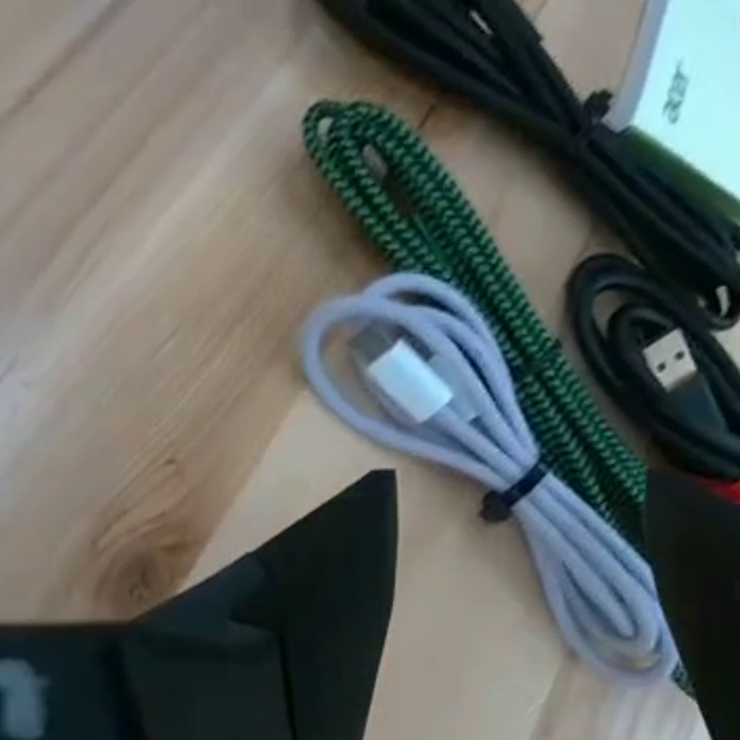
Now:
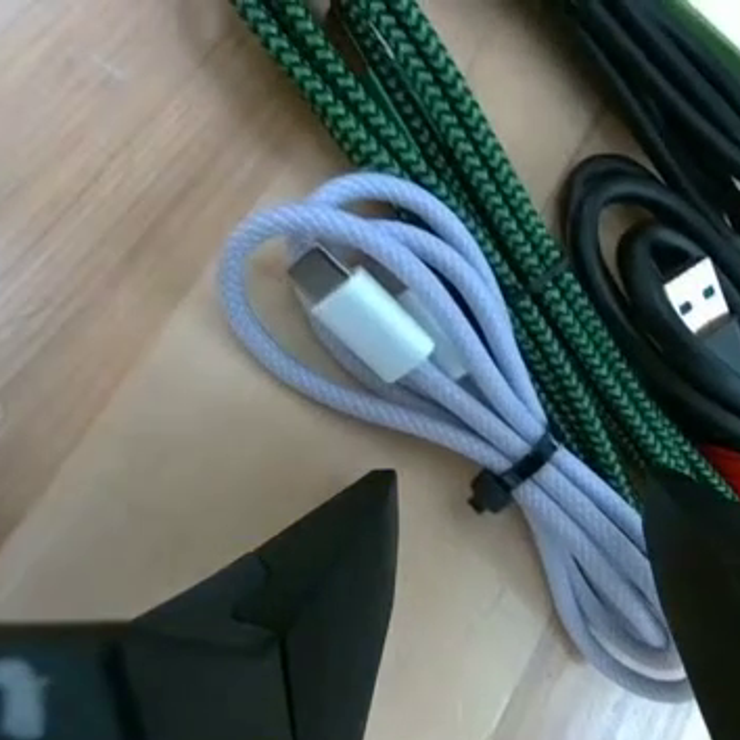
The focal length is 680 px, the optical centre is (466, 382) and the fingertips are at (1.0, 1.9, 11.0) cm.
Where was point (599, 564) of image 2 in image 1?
[584, 570]
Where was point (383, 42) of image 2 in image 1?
[424, 195]
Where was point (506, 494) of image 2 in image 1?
[507, 509]
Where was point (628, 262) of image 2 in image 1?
[615, 333]
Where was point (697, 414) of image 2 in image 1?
[675, 450]
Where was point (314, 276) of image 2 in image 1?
[367, 346]
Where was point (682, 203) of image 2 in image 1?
[658, 288]
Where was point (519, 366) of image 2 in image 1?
[517, 414]
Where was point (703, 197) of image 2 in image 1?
[678, 282]
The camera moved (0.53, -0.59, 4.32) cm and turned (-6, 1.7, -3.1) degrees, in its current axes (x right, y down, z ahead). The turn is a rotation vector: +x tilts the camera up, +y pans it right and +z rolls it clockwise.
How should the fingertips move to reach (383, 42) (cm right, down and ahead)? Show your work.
Match in image 1: (424, 195)
Lens distortion: small
Without the rotation = (424, 195) rotated by (6, -1.7, 3.1) degrees = (414, 113)
Disparity in y = 113 - 42 = 71 px
Pixels from centre = 113 - 382 = -269 px
Depth = (focal length · move down - pixels from centre · move ahead) / disparity = (680 · (-0.59) - (-269) · 4.32) / 71 = (-401.2 - (-1162.08)) / 71 = 760.88 / 71 = 10.7 cm
Right of the camera = (x - centre x) · depth / focal length = (383 - 466) · 10.7 / 680 = -1.3 cm
Down from the camera = (y - centre y) · depth / focal length = (42 - 382) · 10.7 / 680 = -5.3 cm
Offset = (right, down, depth) - fingertips = (-1.3, -5.3, 10.7) - (1.0, 1.9, 11.0) = (-2.3, -7.2, -0.3) cm
Would the fingertips close on that exact spot? no
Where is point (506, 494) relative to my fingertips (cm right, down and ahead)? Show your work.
Match in image 1: (507, 509)
Lens distortion: small
Without the rotation = (507, 509) rotated by (6, -1.7, 3.1) degrees = (481, 438)
Disparity in y = 438 - 494 = -56 px
Pixels from centre = 438 - 382 = 56 px
Depth = (focal length · move down - pixels from centre · move ahead) / disparity = (680 · (-0.59) - 56 · 4.32) / (-56) = (-401.2 - 241.92) / (-56) = -643.12 / (-56) = 11.5 cm
Right of the camera = (x - centre x) · depth / focal length = (506 - 466) · 11.5 / 680 = 0.7 cm
Down from the camera = (y - centre y) · depth / focal length = (494 - 382) · 11.5 / 680 = 1.9 cm
Offset = (right, down, depth) - fingertips = (0.7, 1.9, 11.5) - (1.0, 1.9, 11.0) = (-0.3, 0.0, 0.5) cm
Would the fingertips close on that exact spot? maybe
